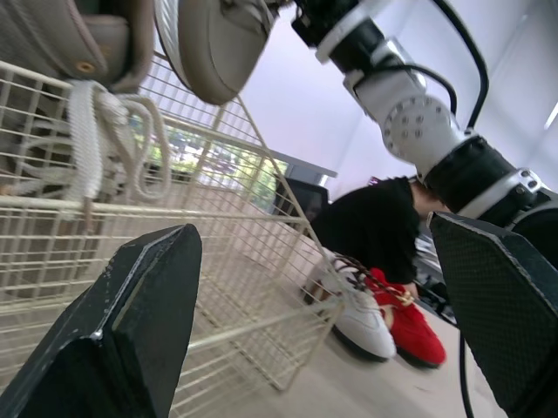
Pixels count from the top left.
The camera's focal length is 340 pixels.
From where the picture was taken, the surface at (111,270) is about 66 millimetres away.
From where the picture was taken, the surface at (337,33) is about 272 millimetres away.
From where the picture was taken, the surface at (394,108) is about 282 millimetres away.
From where the picture was taken, the surface at (407,300) is about 498 millimetres away.
